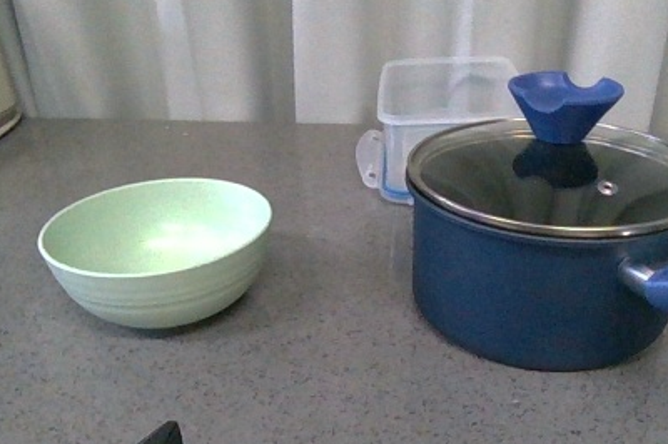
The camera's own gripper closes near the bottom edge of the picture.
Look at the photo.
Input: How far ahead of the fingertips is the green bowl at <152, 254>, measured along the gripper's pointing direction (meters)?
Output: That'd be 0.323m.
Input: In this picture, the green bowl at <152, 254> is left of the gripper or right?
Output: That's left.
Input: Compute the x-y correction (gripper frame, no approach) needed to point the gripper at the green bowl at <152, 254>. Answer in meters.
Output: Move the gripper 0.169m left and 0.132m down.
